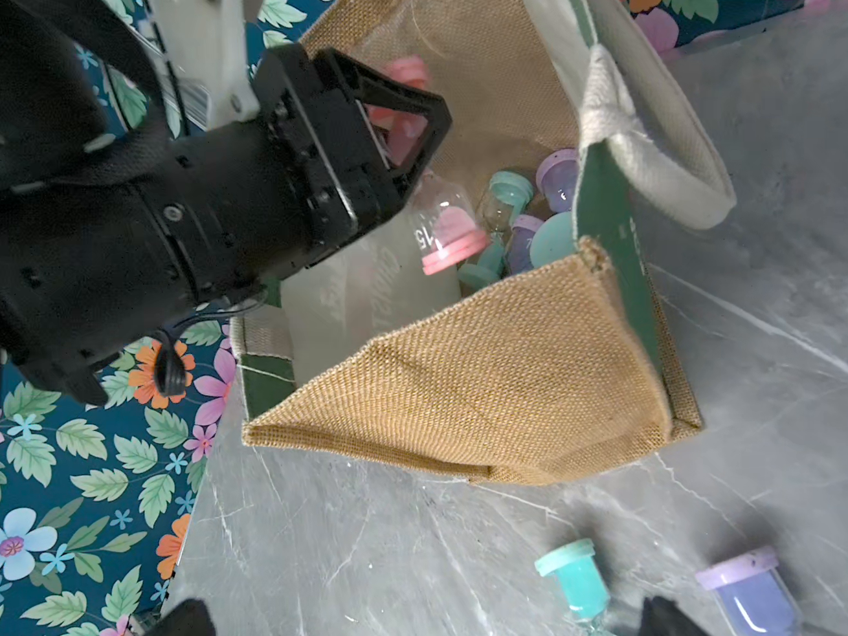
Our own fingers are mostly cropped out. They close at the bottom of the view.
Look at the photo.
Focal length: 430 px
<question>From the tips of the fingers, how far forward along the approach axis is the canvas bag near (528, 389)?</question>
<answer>Close to 4.9 inches.</answer>
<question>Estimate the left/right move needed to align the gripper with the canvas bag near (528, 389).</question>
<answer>From here, 2.2 inches right.</answer>
